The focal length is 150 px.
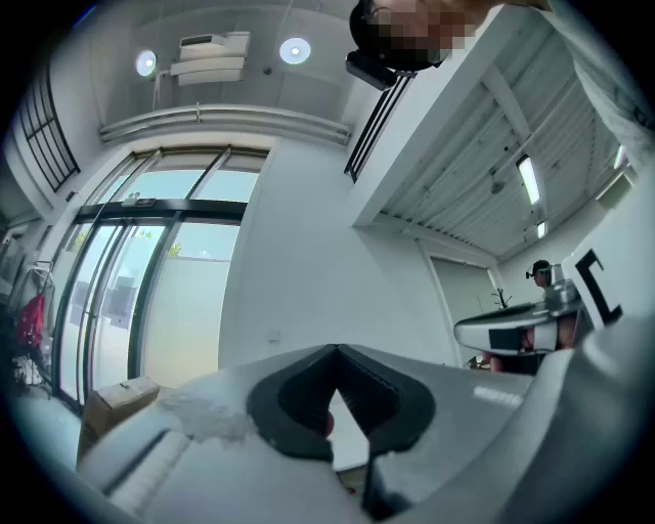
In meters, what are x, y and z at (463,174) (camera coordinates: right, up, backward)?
(1.518, 1.049, -1.328)

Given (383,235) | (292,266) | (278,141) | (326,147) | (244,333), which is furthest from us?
(326,147)

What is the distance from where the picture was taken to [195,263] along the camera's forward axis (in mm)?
1300

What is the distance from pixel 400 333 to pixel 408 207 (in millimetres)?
1537

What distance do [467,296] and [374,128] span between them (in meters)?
3.066

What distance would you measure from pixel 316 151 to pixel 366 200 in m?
1.970

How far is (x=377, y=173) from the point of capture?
4.174 ft

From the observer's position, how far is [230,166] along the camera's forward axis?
222.7cm

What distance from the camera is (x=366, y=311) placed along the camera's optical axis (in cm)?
129.3

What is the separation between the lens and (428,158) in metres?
1.228

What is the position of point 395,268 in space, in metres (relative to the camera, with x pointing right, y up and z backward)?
(0.710, -0.047, -1.667)

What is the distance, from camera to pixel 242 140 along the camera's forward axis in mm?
2393

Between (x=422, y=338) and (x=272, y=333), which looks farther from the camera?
(x=422, y=338)

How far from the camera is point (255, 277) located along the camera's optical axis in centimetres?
112.9

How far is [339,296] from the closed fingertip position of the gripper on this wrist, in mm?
1192

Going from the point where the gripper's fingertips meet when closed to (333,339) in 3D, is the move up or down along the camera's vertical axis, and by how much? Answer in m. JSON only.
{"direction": "down", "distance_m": 0.509}

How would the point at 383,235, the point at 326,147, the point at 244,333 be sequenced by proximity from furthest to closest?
the point at 326,147 → the point at 383,235 → the point at 244,333

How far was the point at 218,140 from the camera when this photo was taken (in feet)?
7.387

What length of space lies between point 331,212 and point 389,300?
3.824ft

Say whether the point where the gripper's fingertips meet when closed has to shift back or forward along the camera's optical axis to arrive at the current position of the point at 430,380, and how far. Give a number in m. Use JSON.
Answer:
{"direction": "back", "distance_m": 0.056}

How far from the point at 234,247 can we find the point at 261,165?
220.6cm

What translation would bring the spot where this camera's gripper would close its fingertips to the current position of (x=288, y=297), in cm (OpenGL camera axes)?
(-34.7, -19.9, -103.3)

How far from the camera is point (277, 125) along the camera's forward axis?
7.814 feet

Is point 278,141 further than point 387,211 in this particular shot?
Yes

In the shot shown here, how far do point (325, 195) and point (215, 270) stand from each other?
5.077ft

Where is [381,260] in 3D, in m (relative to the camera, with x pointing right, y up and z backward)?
(0.535, 0.044, -1.649)
